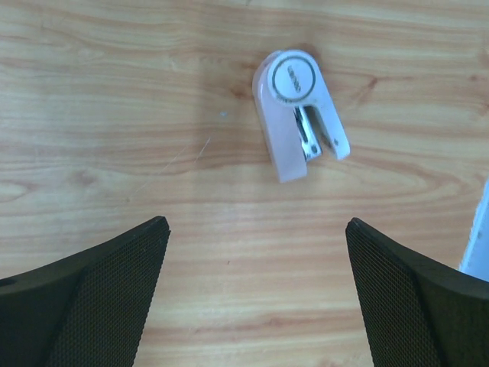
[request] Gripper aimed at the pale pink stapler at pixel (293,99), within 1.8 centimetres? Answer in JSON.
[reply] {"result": false}
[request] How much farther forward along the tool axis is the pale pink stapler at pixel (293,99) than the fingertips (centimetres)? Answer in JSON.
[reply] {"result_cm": 5.2}
